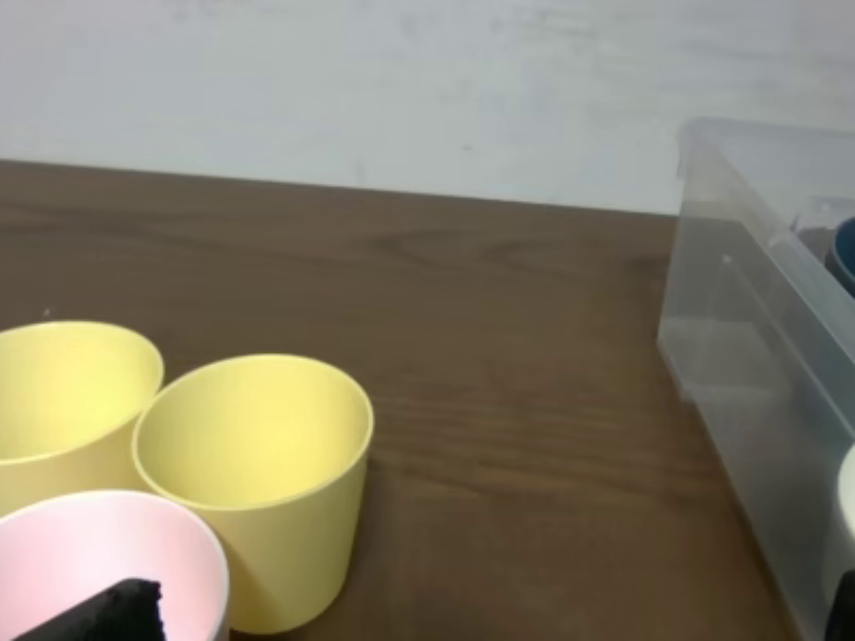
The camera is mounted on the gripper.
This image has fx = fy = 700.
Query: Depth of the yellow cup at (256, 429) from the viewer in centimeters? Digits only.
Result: 27.4
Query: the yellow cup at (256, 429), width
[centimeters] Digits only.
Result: 6.3
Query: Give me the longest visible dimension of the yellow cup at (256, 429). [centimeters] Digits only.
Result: 9.5
